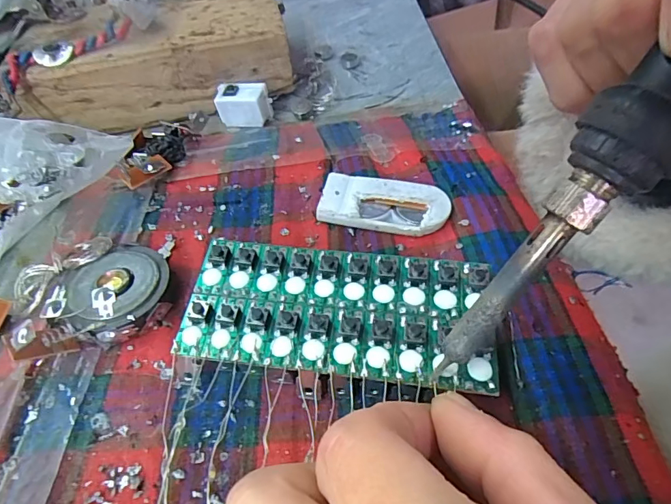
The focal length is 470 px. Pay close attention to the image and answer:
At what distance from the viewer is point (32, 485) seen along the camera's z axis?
12.5 centimetres

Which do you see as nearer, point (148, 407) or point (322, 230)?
point (148, 407)

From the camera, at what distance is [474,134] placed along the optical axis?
0.746ft

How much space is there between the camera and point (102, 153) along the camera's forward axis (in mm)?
186

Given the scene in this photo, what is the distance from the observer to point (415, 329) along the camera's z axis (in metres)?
0.135

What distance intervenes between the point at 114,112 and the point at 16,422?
162mm

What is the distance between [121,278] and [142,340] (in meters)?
0.024

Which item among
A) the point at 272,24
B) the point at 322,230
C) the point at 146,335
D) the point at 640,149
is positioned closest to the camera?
the point at 640,149

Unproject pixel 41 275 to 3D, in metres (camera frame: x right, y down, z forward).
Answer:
(-0.110, 0.009, 0.169)

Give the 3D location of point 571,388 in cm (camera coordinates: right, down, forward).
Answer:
(6.8, 4.0, 13.6)

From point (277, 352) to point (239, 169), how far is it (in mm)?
108

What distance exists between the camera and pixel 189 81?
0.787 ft

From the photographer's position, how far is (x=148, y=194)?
20.8 centimetres

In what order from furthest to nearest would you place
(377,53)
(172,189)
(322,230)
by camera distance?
1. (377,53)
2. (172,189)
3. (322,230)

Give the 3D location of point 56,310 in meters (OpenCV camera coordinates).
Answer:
(-0.096, 0.020, 0.156)

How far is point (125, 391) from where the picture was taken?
14.4cm

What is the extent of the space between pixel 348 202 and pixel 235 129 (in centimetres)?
9.5

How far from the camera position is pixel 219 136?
23.8 cm

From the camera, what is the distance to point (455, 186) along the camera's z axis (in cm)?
19.7

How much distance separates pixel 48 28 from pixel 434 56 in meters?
0.219

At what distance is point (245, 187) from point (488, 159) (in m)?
0.111

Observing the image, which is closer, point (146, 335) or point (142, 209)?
point (146, 335)

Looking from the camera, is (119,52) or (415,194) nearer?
(415,194)
